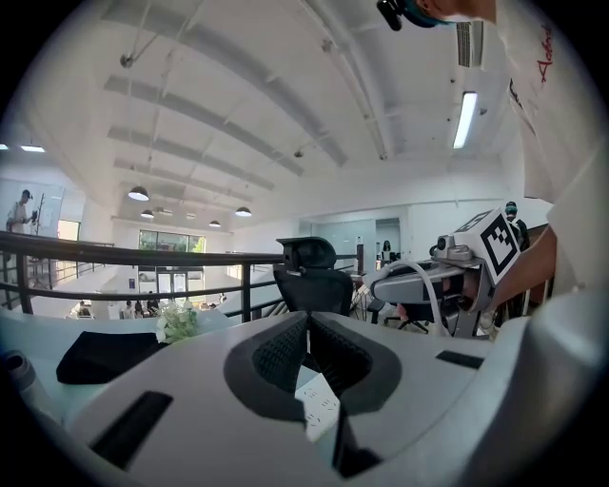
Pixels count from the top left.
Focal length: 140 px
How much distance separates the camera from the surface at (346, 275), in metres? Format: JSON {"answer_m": 0.584}
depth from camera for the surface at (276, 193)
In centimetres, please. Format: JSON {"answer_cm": 533.0}
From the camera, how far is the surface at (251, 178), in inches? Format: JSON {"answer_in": 185.1}
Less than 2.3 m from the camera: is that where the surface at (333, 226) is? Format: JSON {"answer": false}
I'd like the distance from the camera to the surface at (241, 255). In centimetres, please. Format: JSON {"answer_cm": 94.9}
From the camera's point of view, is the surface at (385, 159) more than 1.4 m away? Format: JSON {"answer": true}
